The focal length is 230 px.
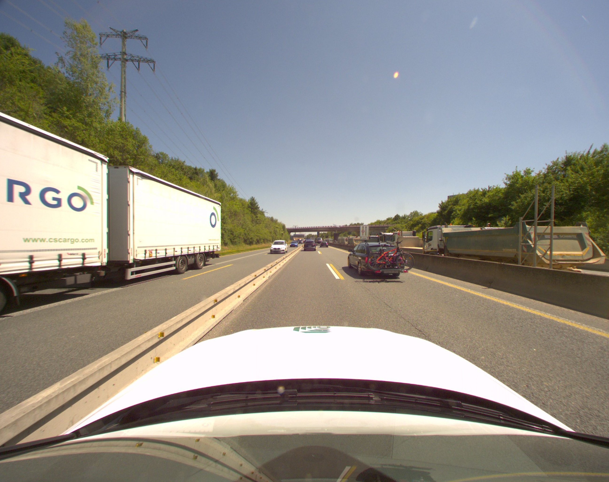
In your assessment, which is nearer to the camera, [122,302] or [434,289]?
[122,302]

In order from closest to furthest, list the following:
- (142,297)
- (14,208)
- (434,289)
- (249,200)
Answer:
(14,208) < (142,297) < (434,289) < (249,200)

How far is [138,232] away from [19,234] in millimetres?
3873

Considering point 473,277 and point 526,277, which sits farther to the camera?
point 473,277

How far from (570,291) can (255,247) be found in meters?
41.9

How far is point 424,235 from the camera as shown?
1683cm

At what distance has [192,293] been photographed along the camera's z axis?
6660 mm

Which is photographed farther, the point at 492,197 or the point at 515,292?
the point at 492,197

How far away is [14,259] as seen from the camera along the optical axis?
4.62 meters

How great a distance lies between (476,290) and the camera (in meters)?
6.83

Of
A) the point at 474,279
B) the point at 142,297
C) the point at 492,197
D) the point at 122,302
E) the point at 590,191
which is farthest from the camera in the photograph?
the point at 492,197

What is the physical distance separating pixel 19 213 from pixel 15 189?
473 mm

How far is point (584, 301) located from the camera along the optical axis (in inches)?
193

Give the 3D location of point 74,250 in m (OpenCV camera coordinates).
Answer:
(-6.10, 0.28, 5.95)

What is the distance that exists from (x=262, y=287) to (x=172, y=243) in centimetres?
515

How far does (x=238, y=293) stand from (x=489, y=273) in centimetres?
810

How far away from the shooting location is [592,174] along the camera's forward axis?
92.7ft

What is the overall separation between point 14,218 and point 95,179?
2.13m

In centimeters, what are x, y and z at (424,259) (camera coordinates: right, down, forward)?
(611, 102, 1202)

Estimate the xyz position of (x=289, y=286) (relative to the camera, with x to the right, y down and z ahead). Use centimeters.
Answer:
(-66, 155, 770)

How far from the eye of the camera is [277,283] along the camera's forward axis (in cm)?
800

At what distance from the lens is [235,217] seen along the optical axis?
47.6 meters

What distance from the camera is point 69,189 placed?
566 cm
